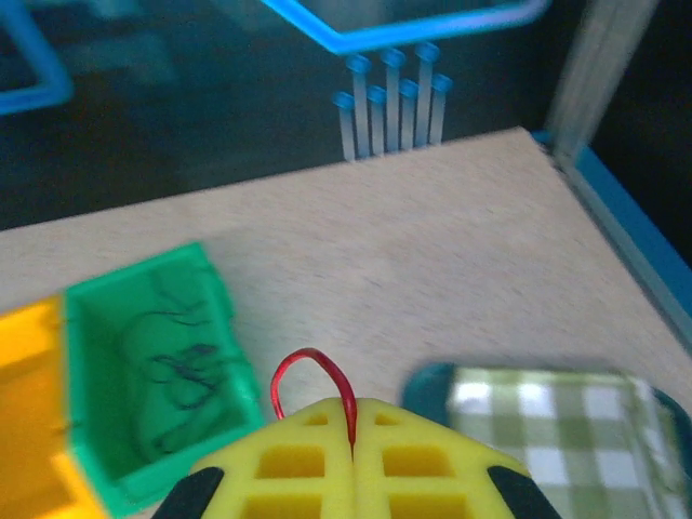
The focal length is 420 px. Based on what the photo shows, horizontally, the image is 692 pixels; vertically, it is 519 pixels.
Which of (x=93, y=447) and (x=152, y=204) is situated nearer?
(x=93, y=447)

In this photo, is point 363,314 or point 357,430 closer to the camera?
point 357,430

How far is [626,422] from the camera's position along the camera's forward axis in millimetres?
324

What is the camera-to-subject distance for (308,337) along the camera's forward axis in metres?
0.396

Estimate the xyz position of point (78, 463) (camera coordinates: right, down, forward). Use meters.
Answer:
(-0.177, 0.131, 0.276)

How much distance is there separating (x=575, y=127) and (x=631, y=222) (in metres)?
0.136

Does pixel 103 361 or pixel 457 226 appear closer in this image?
pixel 103 361

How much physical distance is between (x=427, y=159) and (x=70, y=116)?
0.390m

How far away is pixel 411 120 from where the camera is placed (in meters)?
0.501

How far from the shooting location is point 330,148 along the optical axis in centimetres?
51.1

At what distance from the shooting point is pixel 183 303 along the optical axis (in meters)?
0.407

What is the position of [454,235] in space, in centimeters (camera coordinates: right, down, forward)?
(11.4, -3.1, 45.2)

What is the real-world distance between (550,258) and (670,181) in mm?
144

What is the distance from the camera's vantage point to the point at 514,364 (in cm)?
36.6

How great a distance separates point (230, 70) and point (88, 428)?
335 millimetres

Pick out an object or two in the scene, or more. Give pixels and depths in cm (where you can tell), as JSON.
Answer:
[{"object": "green bin", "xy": [96, 323], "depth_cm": 36.4}, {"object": "single red cable", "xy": [340, 381]}]

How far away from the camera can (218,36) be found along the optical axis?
386 millimetres

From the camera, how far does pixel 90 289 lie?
351mm
